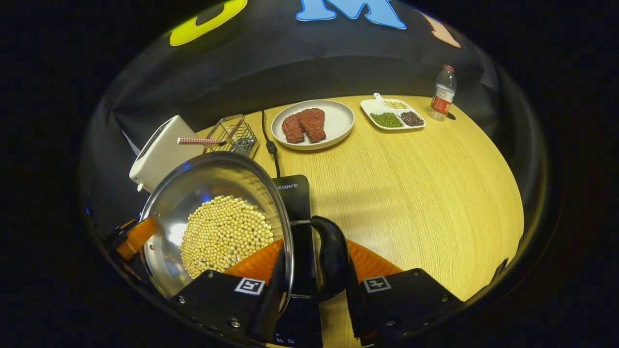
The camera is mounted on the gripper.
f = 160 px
Question: What's the distance to point [248, 216] from the camera position?
Answer: 195 mm

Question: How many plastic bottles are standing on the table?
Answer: One

Question: Please tell me the depth of the black induction cooktop at [290, 193] as seen from the camera.
Answer: 245 mm

Question: Which of the spot at [193, 193] and point [198, 255] is the camera farther from?
Answer: the spot at [193, 193]

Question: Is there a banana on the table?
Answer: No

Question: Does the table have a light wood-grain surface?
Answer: Yes

Question: Next: depth of point [186, 200] minus depth of point [243, 265].
Answer: 115 mm

